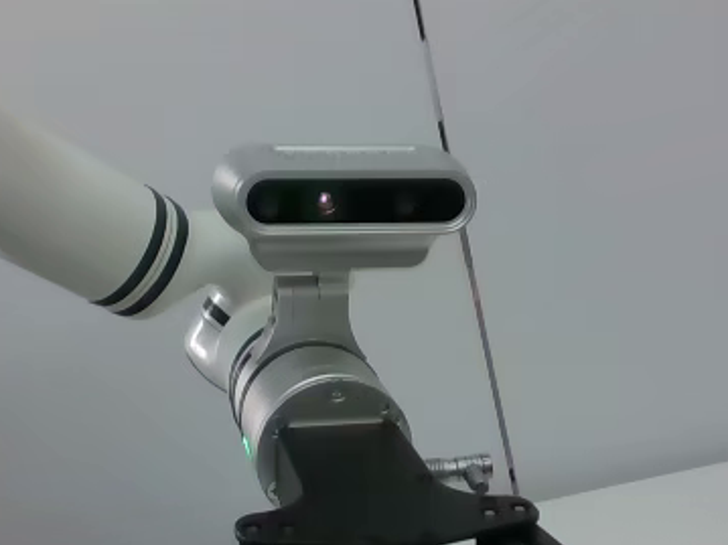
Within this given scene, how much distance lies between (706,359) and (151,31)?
1.437 feet

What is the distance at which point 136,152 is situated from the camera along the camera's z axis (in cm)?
83.4

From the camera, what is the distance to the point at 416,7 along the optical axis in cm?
82.7

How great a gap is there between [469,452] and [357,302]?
133 mm

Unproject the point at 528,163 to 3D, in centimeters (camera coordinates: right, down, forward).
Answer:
(11.2, -7.4, 83.8)

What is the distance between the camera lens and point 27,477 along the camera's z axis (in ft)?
2.80

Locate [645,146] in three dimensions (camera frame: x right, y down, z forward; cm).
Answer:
(19.1, -8.5, 83.7)

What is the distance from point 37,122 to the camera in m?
0.83

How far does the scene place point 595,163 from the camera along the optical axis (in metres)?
0.84

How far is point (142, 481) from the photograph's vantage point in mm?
854

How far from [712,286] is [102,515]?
0.45 metres

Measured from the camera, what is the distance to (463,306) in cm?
84.7

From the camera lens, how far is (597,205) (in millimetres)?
840

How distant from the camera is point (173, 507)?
85.5 cm

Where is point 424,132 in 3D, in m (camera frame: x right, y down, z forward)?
(0.041, -0.095, 0.836)

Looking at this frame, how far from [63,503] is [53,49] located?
31.0 centimetres

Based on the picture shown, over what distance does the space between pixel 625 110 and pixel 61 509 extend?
1.561 ft

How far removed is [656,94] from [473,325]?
0.20 metres
